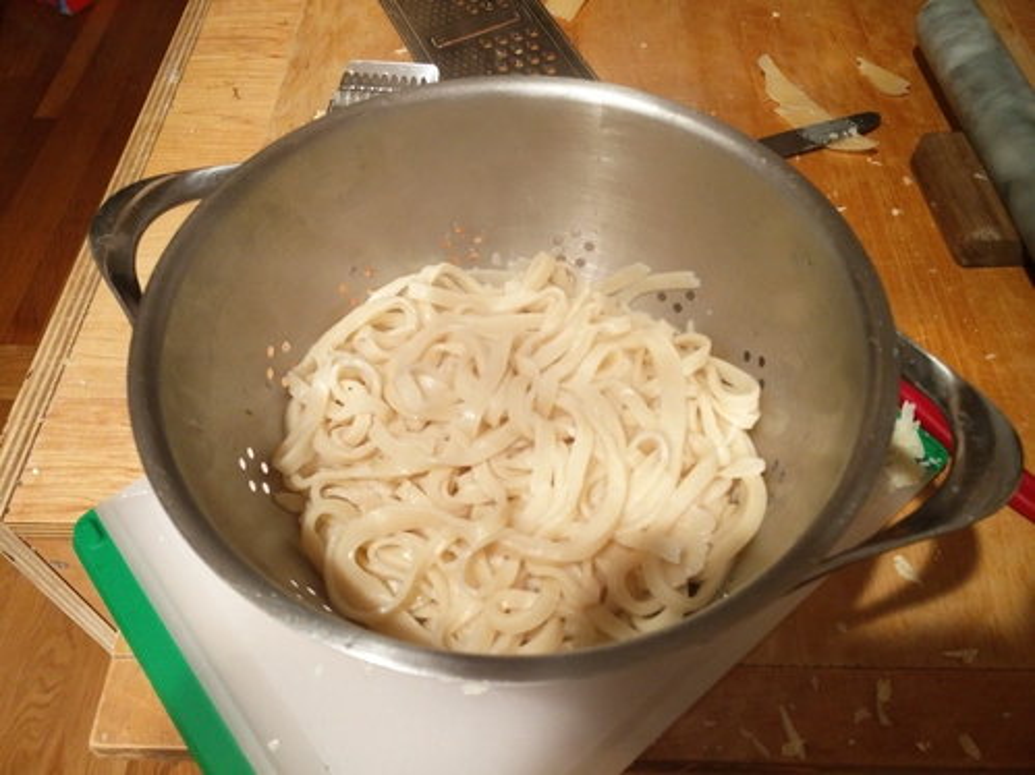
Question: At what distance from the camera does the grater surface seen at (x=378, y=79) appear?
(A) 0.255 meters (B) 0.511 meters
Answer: B

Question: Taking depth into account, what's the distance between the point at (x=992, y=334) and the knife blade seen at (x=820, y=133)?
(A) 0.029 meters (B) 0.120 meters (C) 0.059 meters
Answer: B

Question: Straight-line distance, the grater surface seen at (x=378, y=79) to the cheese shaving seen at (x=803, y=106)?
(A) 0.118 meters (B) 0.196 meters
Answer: B

